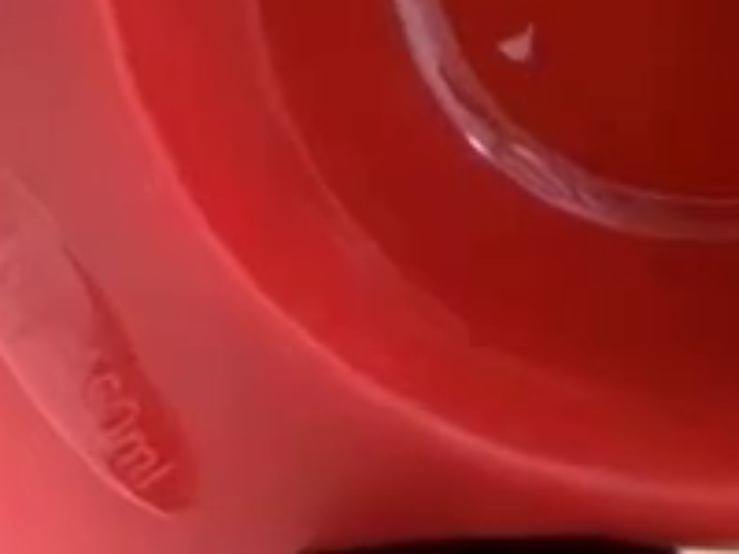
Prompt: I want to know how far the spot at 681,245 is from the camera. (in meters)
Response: 0.104 m.

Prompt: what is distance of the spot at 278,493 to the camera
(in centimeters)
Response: 8.3 cm.

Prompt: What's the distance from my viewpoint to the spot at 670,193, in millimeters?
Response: 108 mm.

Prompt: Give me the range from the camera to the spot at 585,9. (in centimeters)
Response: 10.9 cm.

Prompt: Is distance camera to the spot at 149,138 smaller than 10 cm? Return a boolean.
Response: True

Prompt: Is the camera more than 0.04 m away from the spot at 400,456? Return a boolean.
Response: True

